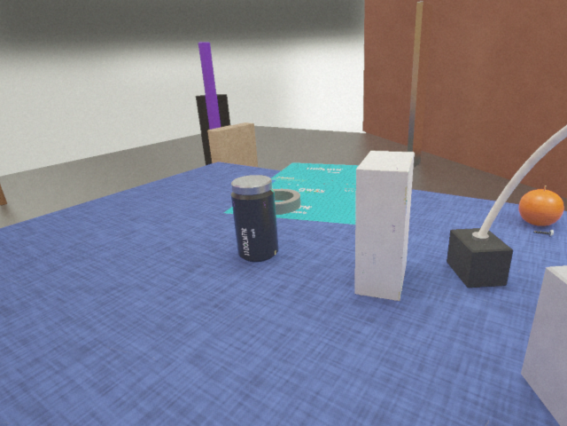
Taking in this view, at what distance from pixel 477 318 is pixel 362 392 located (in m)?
0.184

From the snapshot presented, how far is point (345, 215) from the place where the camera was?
75.0 centimetres

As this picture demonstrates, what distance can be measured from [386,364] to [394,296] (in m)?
0.114

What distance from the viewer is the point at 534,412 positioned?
30.5 centimetres

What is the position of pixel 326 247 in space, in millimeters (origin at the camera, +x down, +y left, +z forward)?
(59, -75, 624)

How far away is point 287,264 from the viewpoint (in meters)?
0.580

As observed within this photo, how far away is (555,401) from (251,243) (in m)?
0.413

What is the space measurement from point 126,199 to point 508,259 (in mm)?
845

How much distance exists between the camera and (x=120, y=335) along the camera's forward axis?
1.475ft

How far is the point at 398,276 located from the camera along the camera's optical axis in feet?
1.492

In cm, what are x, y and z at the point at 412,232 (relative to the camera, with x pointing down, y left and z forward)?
(3.7, -23.8, 65.2)

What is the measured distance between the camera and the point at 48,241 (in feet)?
2.378

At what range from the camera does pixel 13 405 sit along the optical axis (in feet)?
1.205

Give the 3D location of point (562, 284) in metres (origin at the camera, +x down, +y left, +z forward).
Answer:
(0.058, -0.226, 0.280)

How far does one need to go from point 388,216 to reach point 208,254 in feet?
1.082

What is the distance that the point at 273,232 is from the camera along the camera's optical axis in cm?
58.3

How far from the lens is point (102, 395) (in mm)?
368
